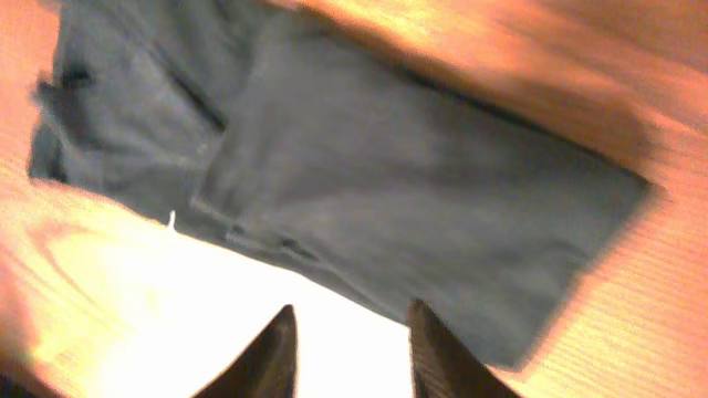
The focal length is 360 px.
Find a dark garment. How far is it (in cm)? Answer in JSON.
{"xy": [227, 117], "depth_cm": 21.9}
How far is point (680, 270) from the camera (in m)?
0.171
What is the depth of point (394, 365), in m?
0.227
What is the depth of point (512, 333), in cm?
20.0
